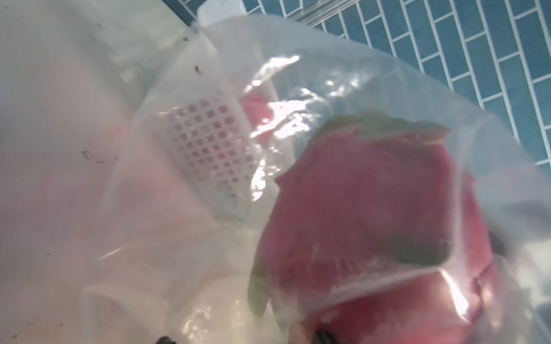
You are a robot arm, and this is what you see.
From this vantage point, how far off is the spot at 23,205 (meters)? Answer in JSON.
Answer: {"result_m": 0.12}
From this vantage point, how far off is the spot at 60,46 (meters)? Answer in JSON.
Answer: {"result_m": 0.18}
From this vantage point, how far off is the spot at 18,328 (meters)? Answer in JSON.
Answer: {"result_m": 0.10}
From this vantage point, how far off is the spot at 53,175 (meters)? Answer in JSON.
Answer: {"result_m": 0.14}
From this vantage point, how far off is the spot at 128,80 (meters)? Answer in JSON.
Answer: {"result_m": 0.24}
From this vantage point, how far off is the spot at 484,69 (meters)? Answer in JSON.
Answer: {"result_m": 0.60}
